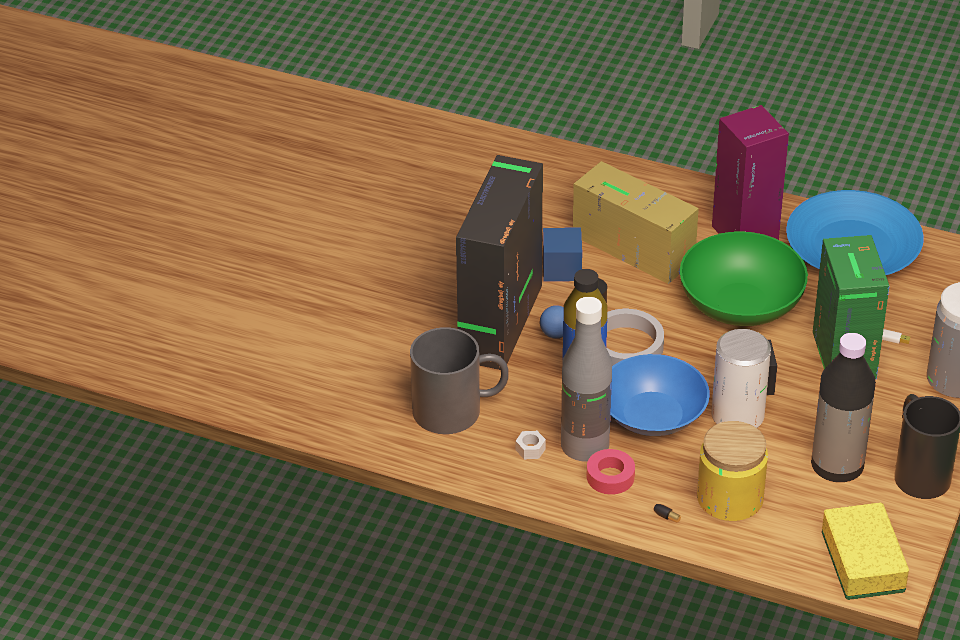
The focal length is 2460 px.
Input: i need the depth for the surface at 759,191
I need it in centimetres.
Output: 324cm
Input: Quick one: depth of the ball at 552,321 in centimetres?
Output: 315cm
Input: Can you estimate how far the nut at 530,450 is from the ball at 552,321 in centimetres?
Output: 22cm
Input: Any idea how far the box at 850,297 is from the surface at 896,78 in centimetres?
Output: 219cm
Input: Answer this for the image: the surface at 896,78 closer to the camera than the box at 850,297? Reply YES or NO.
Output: NO
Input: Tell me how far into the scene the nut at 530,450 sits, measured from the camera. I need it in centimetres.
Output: 301cm
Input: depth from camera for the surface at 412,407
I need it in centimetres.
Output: 307cm
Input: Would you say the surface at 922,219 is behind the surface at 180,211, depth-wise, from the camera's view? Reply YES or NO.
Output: YES
